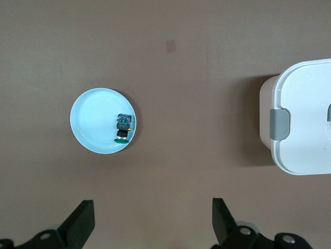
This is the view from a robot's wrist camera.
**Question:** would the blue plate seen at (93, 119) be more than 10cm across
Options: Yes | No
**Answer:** Yes

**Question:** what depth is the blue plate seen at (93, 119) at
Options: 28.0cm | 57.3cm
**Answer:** 57.3cm

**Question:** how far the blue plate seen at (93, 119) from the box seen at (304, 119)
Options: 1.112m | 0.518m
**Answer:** 0.518m

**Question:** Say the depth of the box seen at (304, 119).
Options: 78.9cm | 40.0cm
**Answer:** 40.0cm

